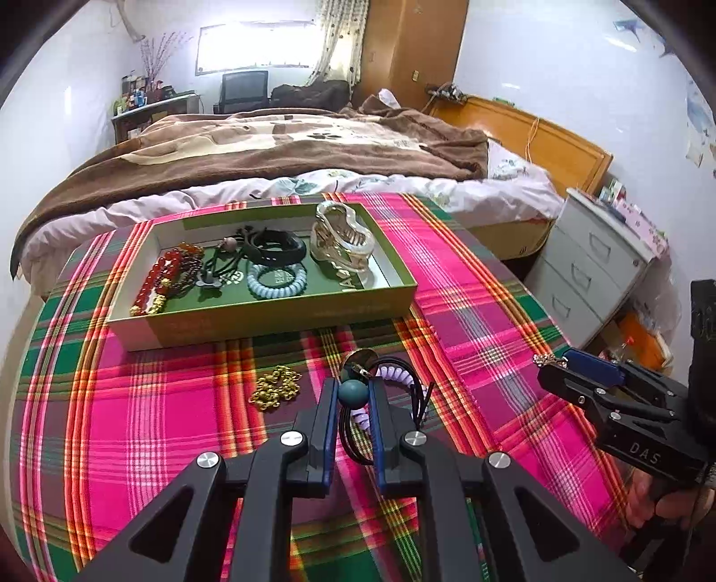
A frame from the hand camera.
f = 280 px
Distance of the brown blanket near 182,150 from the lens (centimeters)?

It's roughly 61.9 centimeters from the lens.

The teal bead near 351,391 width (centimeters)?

That'd be about 1.2 centimeters.

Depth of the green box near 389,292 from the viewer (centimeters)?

Around 20.3 centimeters.

